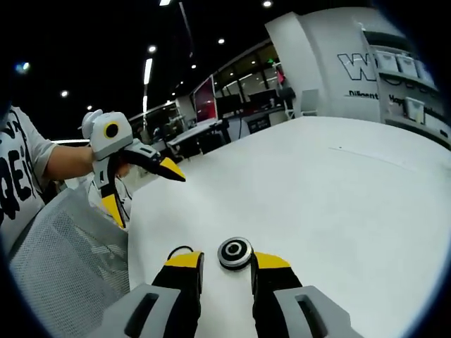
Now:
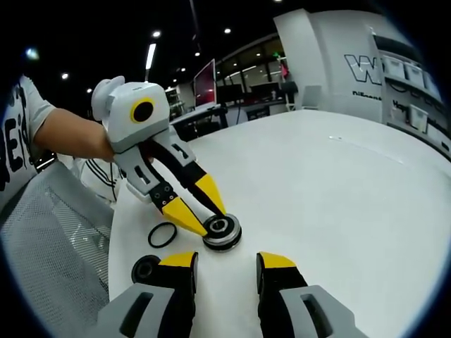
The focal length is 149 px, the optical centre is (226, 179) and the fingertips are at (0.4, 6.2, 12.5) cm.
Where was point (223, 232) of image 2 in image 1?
[237, 255]
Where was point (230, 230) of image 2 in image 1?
[243, 253]
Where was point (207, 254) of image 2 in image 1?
[222, 273]
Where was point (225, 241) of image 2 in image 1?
[239, 263]
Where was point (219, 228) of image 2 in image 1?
[233, 251]
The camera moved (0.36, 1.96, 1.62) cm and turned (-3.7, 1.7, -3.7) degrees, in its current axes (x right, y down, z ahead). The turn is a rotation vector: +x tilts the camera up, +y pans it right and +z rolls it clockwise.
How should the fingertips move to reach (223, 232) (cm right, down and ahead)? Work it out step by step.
Same point in image 1: (237, 255)
Lens distortion: too large to triangulate
Estimated depth ≈ 13.9 cm
Right of the camera ≈ -0.3 cm
Down from the camera ≈ 5.2 cm
From the fingertips = (right, down, depth) − fingertips = (-0.3, 5.2, 13.9) − (0.4, 6.2, 12.5) = (-0.7, -1.0, 1.4) cm
Is that point where the fingertips would close? maybe
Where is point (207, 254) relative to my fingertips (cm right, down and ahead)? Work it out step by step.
Same point in image 1: (222, 273)
Lens distortion: too large to triangulate
Estimated depth ≈ 14.0 cm
Right of the camera ≈ -2.0 cm
Down from the camera ≈ 7.8 cm
From the fingertips = (right, down, depth) − fingertips = (-2.0, 7.8, 14.0) − (0.4, 6.2, 12.5) = (-2.4, 1.6, 1.5) cm
Is that point where the fingertips would close? maybe
